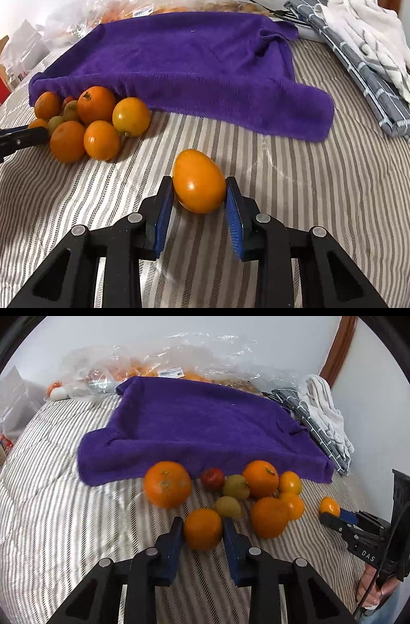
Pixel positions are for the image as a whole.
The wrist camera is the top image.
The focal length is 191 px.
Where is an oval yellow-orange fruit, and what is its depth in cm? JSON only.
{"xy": [199, 181], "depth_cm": 10.0}
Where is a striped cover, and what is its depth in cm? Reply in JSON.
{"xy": [334, 201], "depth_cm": 10.8}
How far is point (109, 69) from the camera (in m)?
0.241
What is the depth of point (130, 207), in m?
0.121
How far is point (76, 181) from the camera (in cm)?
13.7
